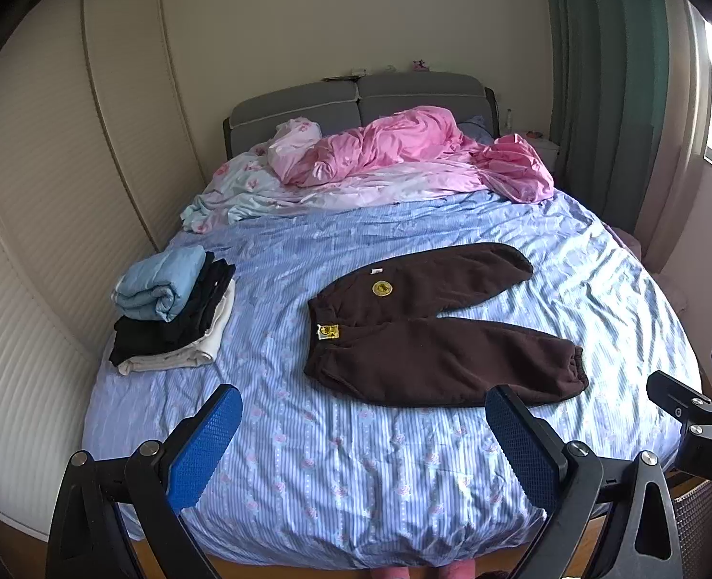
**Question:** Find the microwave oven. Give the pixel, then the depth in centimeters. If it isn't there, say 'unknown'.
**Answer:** unknown

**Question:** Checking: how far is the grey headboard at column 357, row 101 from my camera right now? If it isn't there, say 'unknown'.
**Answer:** 167.3 cm

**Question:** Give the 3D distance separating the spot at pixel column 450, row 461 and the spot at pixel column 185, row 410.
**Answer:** 51.2 cm

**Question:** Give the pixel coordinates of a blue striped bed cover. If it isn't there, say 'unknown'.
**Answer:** column 348, row 462

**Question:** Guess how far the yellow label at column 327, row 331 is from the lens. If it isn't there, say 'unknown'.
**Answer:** 55.6 cm

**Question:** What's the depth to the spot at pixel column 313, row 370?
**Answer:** 51.2 cm

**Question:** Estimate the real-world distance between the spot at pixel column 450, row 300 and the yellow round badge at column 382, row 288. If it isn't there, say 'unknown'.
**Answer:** 15.1 cm

